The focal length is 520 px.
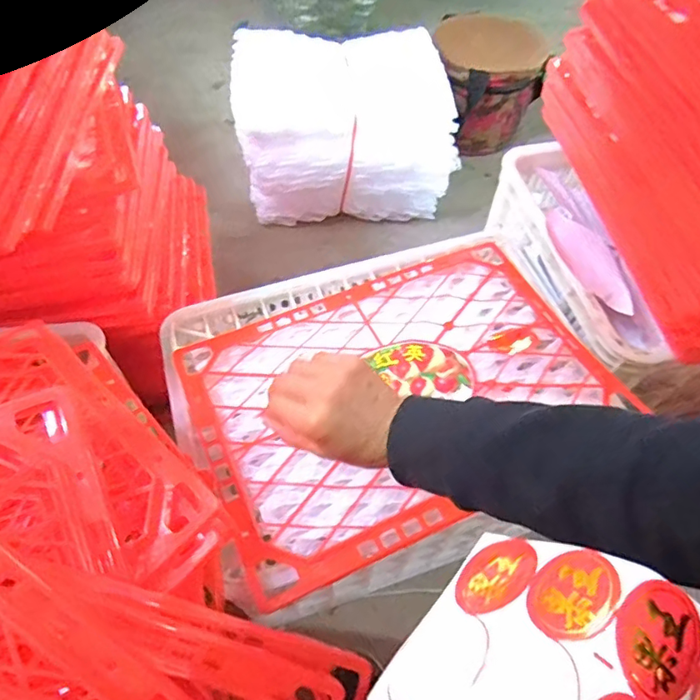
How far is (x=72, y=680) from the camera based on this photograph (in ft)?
1.004

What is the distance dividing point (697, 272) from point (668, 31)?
0.211 metres

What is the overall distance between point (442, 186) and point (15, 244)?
71.1 cm

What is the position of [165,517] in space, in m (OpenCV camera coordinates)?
(-0.144, 0.130, 0.409)

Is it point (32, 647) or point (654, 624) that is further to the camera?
point (32, 647)

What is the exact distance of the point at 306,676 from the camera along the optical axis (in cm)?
39.6

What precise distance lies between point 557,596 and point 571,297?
1.459 feet

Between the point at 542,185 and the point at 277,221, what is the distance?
52.0 cm

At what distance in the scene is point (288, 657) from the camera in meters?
0.398

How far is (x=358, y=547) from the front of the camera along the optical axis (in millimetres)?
468

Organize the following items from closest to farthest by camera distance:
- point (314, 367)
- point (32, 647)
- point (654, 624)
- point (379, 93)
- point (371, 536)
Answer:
point (654, 624) → point (32, 647) → point (314, 367) → point (371, 536) → point (379, 93)

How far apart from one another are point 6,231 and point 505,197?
605 millimetres

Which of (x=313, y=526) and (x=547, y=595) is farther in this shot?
(x=313, y=526)

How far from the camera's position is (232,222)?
106.1cm

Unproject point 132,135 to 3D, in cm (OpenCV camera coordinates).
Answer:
(-27.0, -26.6, 64.9)

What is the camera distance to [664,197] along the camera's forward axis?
20.23 inches

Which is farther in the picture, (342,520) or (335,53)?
(335,53)

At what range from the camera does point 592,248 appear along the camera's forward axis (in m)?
0.659

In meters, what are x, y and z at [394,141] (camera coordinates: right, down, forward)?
(0.076, -0.358, 0.899)

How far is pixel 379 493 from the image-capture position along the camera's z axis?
0.487 m

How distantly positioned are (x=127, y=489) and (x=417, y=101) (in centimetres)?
78.2

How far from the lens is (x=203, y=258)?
0.779 meters

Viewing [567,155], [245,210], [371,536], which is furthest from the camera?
[245,210]
